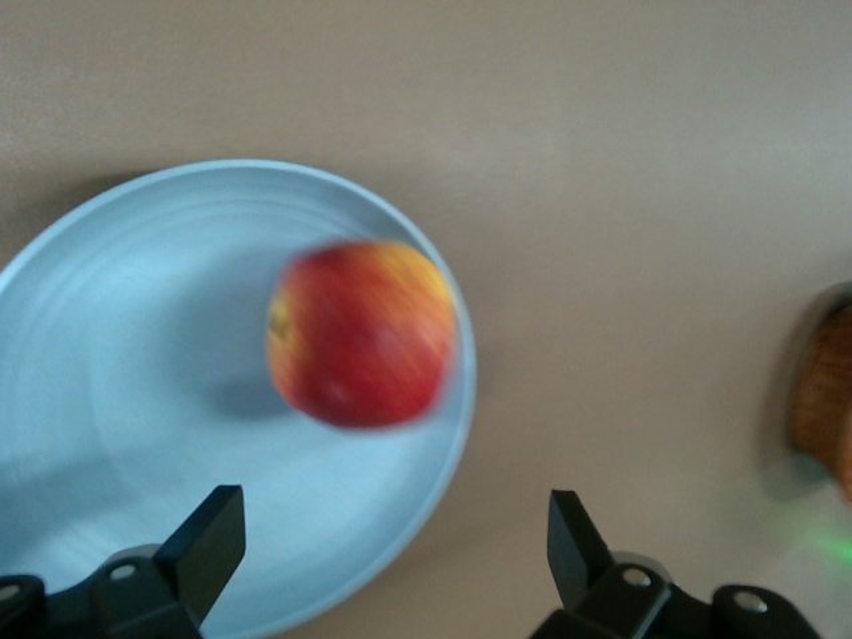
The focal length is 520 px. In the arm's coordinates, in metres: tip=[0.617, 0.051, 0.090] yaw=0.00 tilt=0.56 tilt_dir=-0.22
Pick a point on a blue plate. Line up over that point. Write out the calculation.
Blue plate: at (140, 402)
Going straight down, the gripper lands at: (308, 428)
Gap right in the picture ≈ -0.065 m
Gap up in the picture ≈ 0.027 m
Picture right, in the arm's axes = (cos(yaw), sin(yaw)) = (cos(0.00), sin(0.00)) = (1.000, 0.000)
Picture up, in the arm's axes = (-sin(yaw), cos(yaw)) = (0.000, 1.000)
Move = gap right × picture right + gap up × picture up = -0.065 × (1.000, 0.000) + 0.027 × (0.000, 1.000) = (-0.065, 0.027) m
Target = tip + move = (0.617, 0.051) + (-0.065, 0.027) = (0.552, 0.078) m
Length of the move = √((-0.065)² + 0.027²) = 0.070 m
Lined up to begin with (within 0.02 m)? 0.070 ≥ 0.02, so no
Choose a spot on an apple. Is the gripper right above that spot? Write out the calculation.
Apple: at (362, 309)
Going straight down, the gripper lands at: (308, 428)
Gap right in the picture ≈ 0.002 m
Gap up in the picture ≈ 0.065 m
Picture right, in the arm's axes = (cos(yaw), sin(yaw)) = (cos(0.00), sin(0.00)) = (1.000, 0.000)
Picture up, in the arm's axes = (-sin(yaw), cos(yaw)) = (0.000, 1.000)
Move = gap right × picture right + gap up × picture up = 0.002 × (1.000, 0.000) + 0.065 × (0.000, 1.000) = (0.002, 0.065) m
Target = tip + move = (0.617, 0.051) + (0.002, 0.065) = (0.619, 0.116) m
Length of the move = √(0.002² + 0.065²) = 0.065 m
Lined up (within 0.02 m)? 0.065 ≥ 0.02, so no
